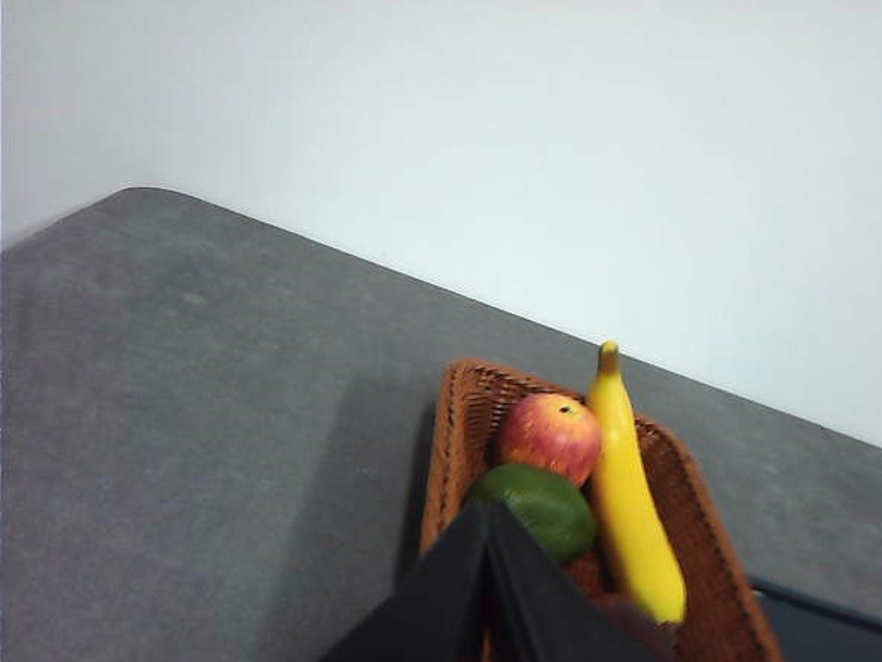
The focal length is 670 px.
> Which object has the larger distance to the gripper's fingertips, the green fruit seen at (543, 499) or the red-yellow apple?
red-yellow apple
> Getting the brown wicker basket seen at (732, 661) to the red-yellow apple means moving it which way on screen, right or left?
left
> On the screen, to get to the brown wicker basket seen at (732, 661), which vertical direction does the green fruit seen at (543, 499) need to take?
down
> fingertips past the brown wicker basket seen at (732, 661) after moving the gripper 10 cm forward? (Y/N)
N
